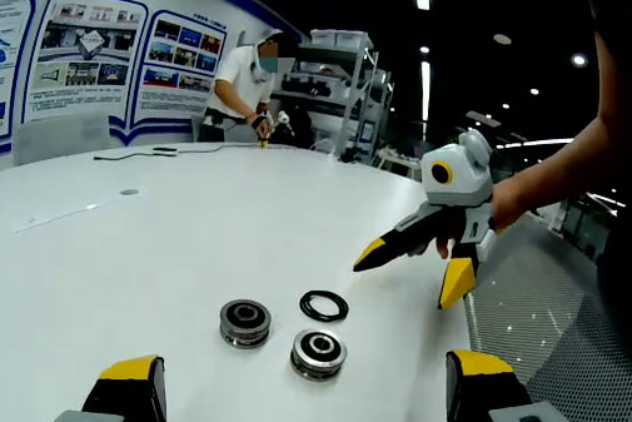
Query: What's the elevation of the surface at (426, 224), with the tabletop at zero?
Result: 9 cm
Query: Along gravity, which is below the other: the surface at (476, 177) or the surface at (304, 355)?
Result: the surface at (304, 355)
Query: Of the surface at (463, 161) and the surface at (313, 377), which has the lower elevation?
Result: the surface at (313, 377)
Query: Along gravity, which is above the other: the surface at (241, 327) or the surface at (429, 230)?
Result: the surface at (429, 230)
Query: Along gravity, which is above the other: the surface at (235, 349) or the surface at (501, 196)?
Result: the surface at (501, 196)
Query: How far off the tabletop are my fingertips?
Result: 7 cm
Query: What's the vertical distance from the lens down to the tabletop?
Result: 17 cm
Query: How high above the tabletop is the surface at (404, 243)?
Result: 6 cm
